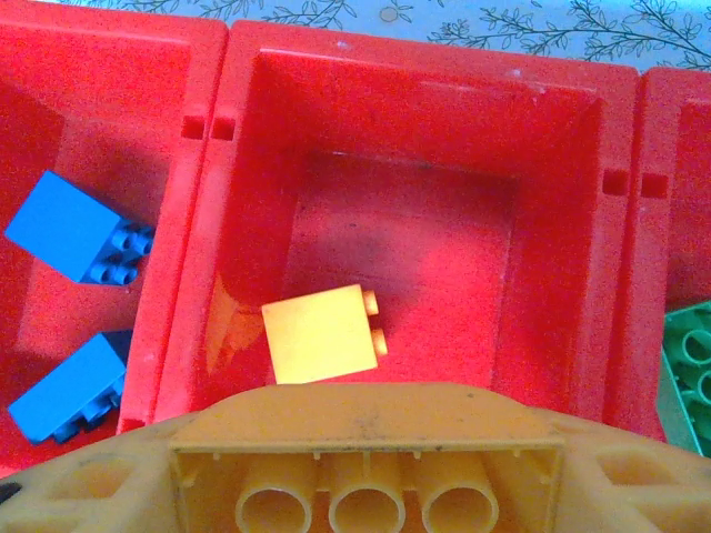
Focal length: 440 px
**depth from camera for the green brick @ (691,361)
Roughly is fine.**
approx. 6 inches

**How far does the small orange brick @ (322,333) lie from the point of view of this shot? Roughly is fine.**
approx. 6 inches

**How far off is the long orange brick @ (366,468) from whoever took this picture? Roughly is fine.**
approx. 3 inches

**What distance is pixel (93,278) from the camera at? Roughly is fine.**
approx. 7 inches

